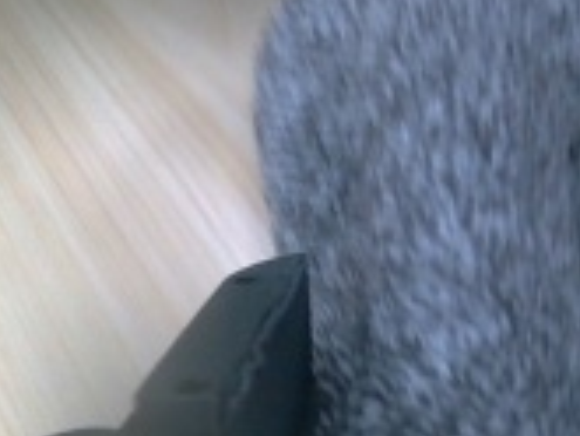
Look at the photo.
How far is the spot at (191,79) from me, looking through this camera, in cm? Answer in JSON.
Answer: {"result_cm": 18.1}
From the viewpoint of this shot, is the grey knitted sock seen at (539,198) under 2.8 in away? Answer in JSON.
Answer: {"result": false}
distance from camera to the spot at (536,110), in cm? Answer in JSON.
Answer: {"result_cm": 14.6}
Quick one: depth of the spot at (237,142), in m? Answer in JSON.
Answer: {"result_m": 0.170}
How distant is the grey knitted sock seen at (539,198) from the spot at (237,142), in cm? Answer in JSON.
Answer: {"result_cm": 6.7}
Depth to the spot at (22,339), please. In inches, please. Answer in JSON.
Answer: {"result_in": 6.3}
